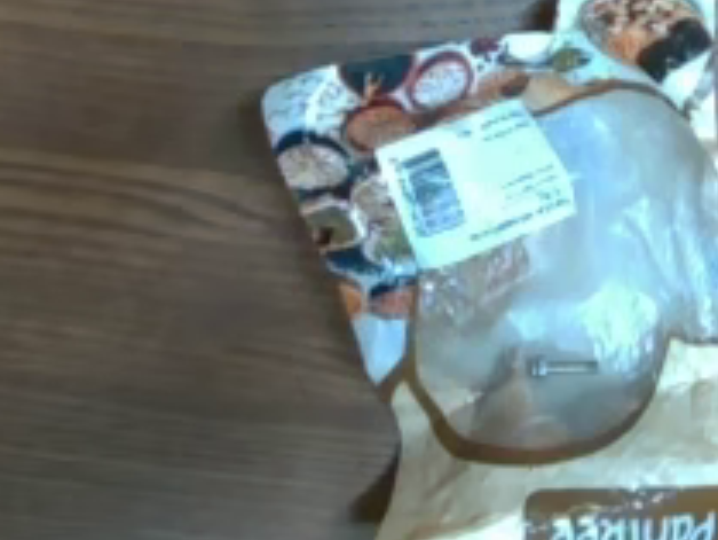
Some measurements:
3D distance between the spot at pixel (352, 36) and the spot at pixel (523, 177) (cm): 8.1
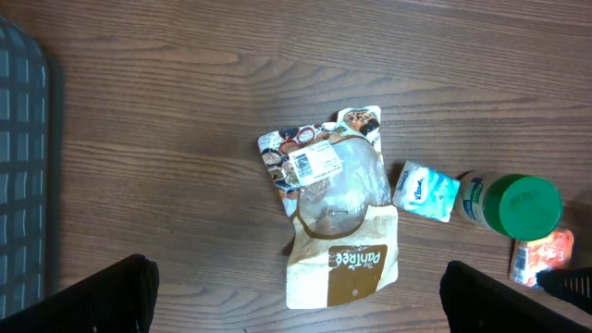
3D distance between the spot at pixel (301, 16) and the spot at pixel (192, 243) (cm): 30.3
